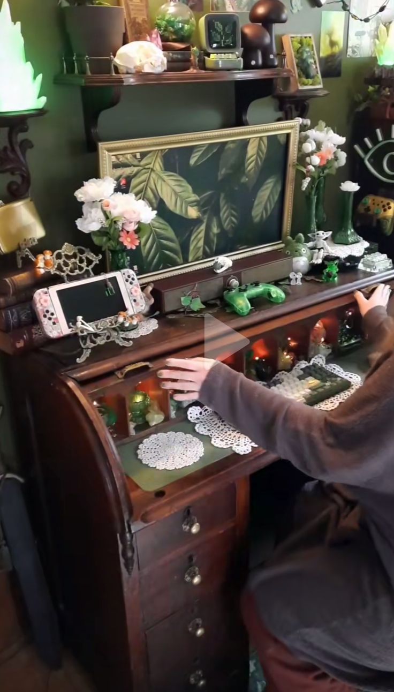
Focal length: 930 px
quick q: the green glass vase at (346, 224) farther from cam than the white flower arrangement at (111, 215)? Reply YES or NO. YES
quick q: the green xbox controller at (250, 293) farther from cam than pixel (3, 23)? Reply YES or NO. YES
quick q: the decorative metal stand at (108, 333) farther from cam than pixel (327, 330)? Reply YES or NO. NO
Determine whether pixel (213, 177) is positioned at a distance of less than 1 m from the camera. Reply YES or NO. NO
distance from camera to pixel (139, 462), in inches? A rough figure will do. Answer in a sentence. Pixel (139, 462) is at a depth of 83 in.
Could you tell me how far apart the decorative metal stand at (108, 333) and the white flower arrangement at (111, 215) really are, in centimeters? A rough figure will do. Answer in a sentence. A string stretched from the decorative metal stand at (108, 333) to the white flower arrangement at (111, 215) would measure 27 cm.
